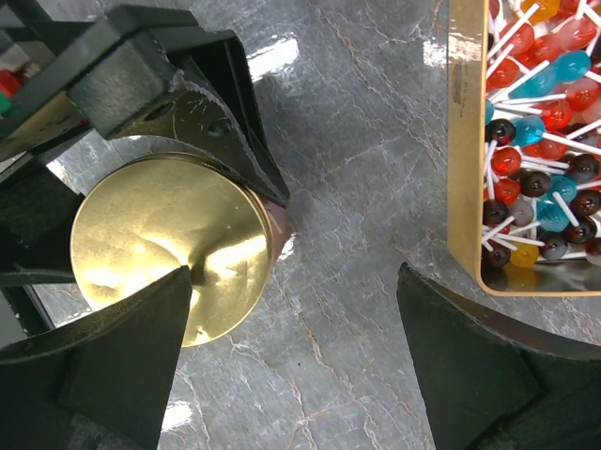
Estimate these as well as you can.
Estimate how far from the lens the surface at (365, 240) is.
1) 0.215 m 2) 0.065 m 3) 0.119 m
1)
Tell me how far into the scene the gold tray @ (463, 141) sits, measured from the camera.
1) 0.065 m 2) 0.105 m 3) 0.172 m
3)
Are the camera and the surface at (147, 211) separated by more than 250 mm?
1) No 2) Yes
1)
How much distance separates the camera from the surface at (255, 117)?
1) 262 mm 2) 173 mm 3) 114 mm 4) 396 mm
2)
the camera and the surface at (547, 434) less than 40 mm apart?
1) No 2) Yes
1)
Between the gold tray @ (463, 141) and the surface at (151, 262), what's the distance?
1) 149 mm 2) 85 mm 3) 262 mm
1)
